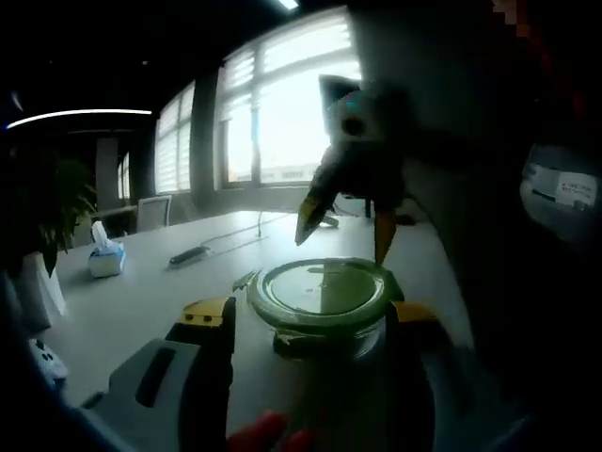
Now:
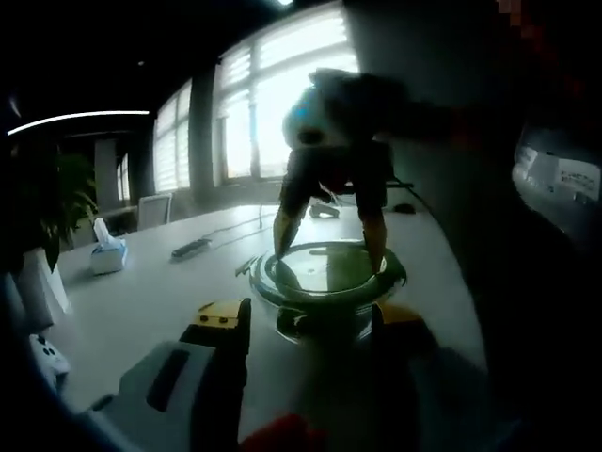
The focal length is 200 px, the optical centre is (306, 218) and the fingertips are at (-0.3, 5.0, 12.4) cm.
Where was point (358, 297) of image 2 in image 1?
[355, 320]
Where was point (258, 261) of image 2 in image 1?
[255, 277]
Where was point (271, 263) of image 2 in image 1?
[268, 280]
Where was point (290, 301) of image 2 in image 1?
[286, 323]
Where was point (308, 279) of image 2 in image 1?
[306, 299]
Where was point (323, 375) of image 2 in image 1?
[317, 394]
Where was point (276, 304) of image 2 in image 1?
[272, 325]
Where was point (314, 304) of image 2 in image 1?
[311, 326]
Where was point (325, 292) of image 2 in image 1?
[322, 314]
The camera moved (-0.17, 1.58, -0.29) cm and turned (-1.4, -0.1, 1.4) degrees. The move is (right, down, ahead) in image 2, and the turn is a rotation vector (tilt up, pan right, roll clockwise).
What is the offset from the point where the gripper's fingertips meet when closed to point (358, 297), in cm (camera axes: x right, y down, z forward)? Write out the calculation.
Same point in image 1: (355, 320)
Lens distortion: too large to triangulate
Depth ≈ 14.7 cm
Right of the camera ≈ 4.2 cm
Down from the camera ≈ 6.3 cm
From the fingertips = (right, down, depth) − fingertips = (4.2, 6.3, 14.7) − (-0.3, 5.0, 12.4) = (4.5, 1.3, 2.3) cm
Between the fingers? no
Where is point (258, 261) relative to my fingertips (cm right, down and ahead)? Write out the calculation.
Same point in image 1: (255, 277)
Lens distortion: too large to triangulate
Depth ≈ 22.6 cm
Right of the camera ≈ -5.7 cm
Down from the camera ≈ 5.0 cm
From the fingertips = (right, down, depth) − fingertips = (-5.7, 5.0, 22.6) − (-0.3, 5.0, 12.4) = (-5.4, 0.0, 10.2) cm
Between the fingers? no
